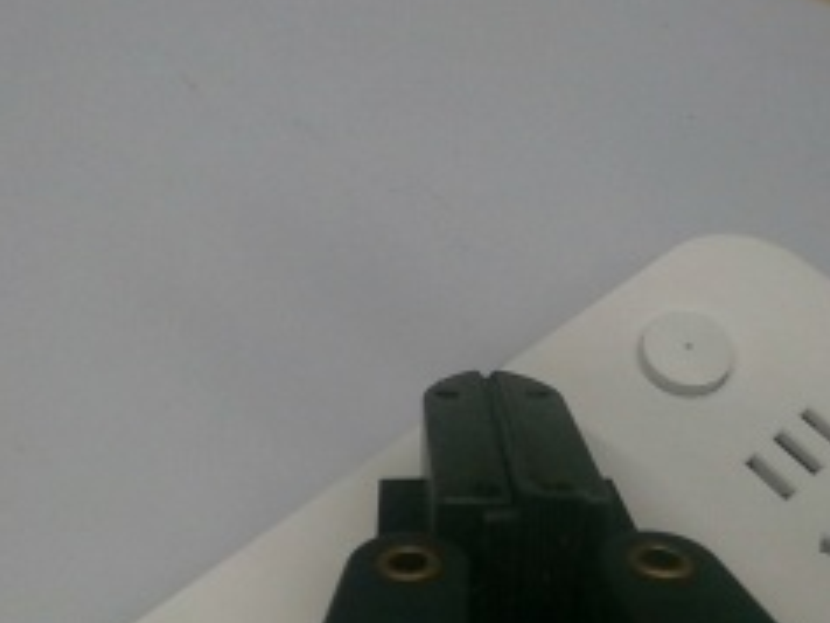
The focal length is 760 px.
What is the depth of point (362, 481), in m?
0.099
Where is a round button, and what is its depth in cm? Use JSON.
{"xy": [684, 355], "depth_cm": 11.7}
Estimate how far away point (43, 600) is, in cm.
13.0
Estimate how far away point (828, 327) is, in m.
0.122
